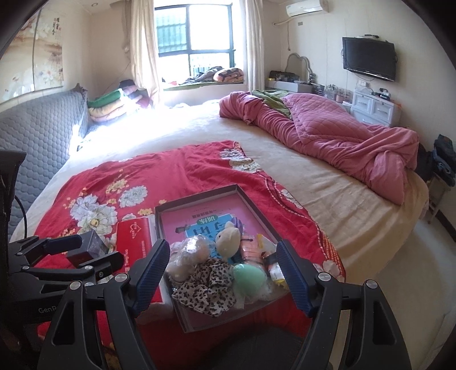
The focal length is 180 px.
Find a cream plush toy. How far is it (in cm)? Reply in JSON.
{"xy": [228, 236], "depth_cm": 27.0}
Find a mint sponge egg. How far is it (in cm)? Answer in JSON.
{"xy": [249, 277], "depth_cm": 22.2}
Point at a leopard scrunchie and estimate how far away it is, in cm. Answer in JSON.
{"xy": [208, 285], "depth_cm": 23.3}
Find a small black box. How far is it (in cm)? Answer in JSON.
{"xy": [91, 245], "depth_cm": 28.8}
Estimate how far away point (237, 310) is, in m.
0.241
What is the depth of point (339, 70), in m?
1.610
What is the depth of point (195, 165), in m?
0.600
